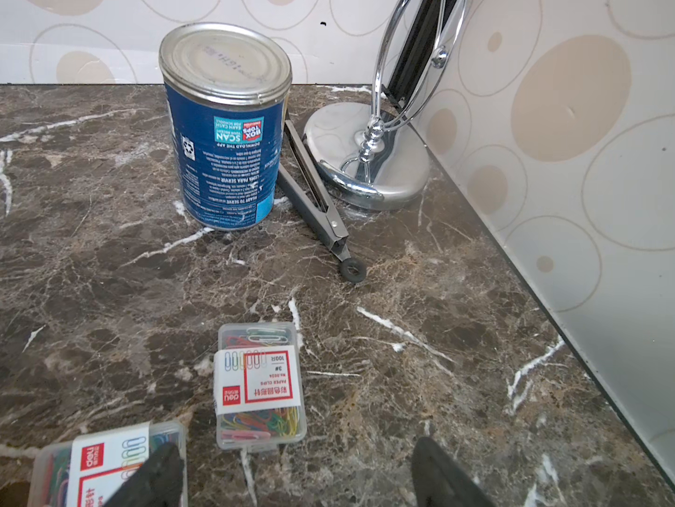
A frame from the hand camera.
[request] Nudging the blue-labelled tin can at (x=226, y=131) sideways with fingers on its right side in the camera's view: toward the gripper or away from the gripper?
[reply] away from the gripper
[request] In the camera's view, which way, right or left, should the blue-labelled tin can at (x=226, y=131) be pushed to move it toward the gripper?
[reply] right
